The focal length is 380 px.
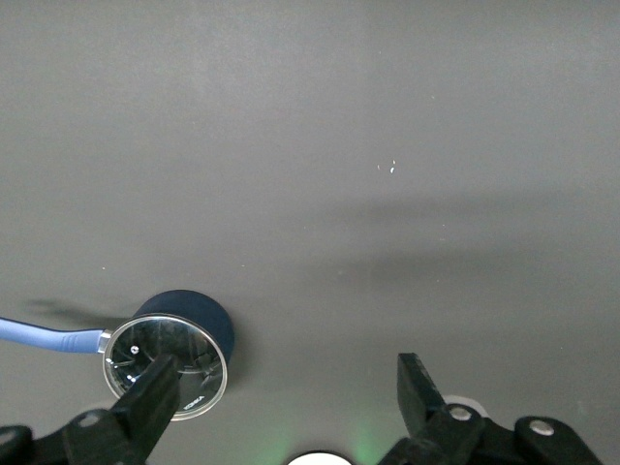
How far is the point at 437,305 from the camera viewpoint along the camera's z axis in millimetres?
576

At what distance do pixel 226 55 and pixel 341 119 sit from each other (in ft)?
0.54

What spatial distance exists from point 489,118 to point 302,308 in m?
0.37

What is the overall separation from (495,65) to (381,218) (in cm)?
24.1

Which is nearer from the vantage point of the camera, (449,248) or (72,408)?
(449,248)

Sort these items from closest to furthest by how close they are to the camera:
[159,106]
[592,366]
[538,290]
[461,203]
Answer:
[159,106]
[461,203]
[538,290]
[592,366]

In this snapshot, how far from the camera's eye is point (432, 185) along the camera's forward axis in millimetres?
518

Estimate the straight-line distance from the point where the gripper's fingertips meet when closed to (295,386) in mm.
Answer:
497

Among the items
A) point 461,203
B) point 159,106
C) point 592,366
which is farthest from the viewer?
point 592,366

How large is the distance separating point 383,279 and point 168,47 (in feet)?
1.40

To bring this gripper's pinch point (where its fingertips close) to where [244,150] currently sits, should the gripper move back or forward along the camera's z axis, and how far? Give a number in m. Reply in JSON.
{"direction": "forward", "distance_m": 0.341}

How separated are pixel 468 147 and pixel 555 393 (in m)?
0.45

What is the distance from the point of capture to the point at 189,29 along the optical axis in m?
0.46

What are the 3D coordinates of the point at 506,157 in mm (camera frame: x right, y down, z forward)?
(262, -107, 505)

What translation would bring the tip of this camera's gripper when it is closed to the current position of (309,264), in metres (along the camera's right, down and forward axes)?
(0.005, -0.021, 0.392)

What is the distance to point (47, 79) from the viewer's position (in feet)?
1.57

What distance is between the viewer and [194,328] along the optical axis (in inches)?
20.04

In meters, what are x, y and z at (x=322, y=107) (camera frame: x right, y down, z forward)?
(0.012, -0.168, 0.487)

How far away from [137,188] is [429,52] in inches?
16.82

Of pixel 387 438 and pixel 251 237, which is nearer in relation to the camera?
pixel 251 237

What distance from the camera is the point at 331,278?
56.3 cm

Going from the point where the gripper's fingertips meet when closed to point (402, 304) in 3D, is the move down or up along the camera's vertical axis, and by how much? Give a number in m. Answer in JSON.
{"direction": "down", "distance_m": 0.042}

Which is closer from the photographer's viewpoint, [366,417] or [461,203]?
[461,203]

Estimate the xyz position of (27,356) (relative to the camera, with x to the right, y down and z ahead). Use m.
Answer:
(-0.466, 0.195, 0.607)

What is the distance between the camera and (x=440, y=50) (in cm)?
46.4

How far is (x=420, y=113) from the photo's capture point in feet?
1.60

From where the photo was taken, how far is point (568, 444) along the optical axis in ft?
0.30
